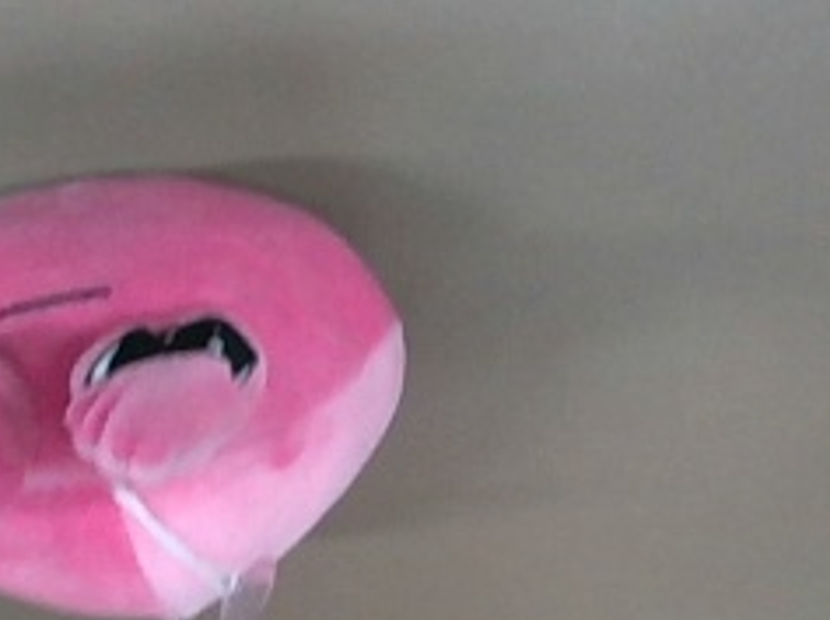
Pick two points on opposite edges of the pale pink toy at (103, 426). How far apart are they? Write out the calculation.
Physical size ≈ 14.6 cm
Opposite edges: (58, 608), (166, 177)
Apparent size = √((166 − 58)² + (608 − 177)²) = 444 px
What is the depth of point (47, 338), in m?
0.38
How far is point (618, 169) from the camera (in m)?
0.52
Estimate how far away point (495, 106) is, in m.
0.52
